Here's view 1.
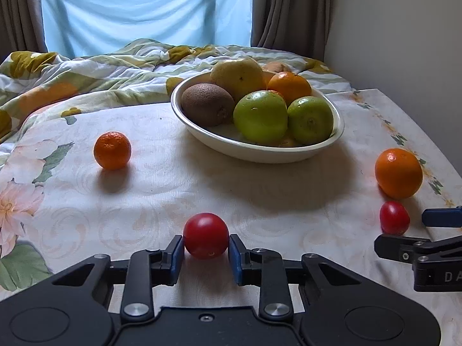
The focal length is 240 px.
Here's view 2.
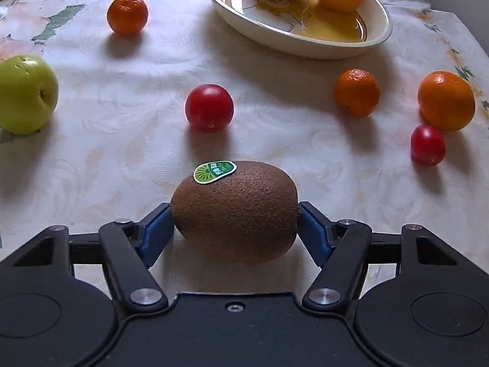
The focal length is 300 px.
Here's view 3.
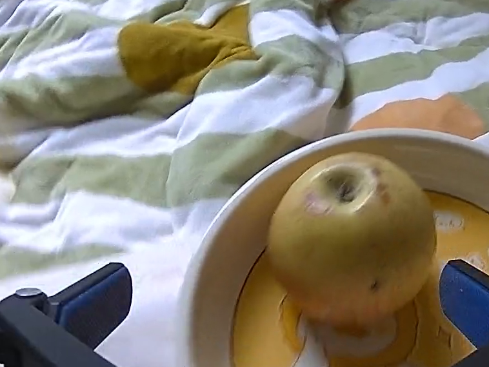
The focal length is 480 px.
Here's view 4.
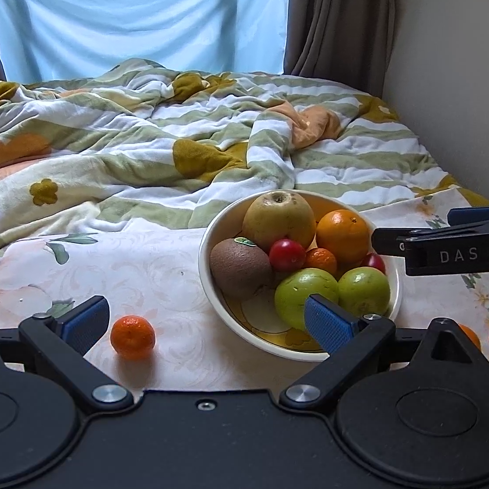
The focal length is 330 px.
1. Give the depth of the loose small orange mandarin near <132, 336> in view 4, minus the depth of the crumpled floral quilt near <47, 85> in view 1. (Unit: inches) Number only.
-16.0
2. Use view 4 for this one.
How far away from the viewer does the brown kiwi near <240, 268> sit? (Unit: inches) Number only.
10.8
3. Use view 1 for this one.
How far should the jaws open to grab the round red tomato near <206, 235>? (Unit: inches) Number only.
1.1
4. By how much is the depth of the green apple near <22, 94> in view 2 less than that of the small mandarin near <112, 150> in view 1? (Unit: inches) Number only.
2.0
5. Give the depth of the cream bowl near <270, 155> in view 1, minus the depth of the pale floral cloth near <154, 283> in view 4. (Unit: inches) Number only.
-4.7
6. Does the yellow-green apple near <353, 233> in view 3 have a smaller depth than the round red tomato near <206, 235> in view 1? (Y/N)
N
